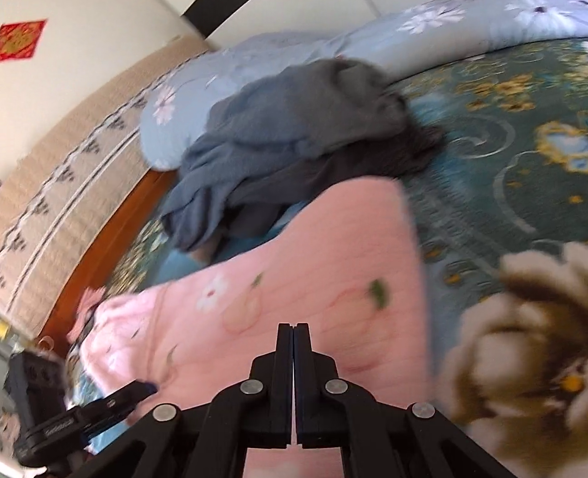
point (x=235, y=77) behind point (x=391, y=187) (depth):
58.0 centimetres.
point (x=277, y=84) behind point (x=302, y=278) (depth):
14.3 centimetres.
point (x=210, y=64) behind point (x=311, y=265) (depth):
66.6 centimetres.
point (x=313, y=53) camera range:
73.4 centimetres.
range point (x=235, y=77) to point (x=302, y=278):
81.9 centimetres.
